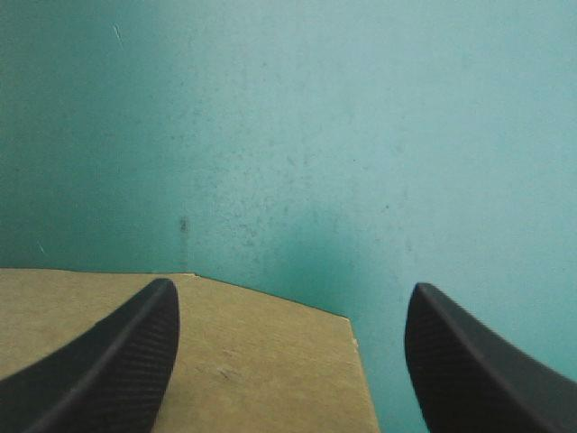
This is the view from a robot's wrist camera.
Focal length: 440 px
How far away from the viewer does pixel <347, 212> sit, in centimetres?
I'd say 28.8 cm.
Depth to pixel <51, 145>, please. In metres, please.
0.304 m from the camera.
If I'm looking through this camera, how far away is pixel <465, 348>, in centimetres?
Depth: 8.7 cm.
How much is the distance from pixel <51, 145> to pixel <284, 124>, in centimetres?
I get 15.8 cm.
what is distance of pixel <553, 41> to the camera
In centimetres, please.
Estimated at 29.1 cm.
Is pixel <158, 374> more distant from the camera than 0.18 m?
no
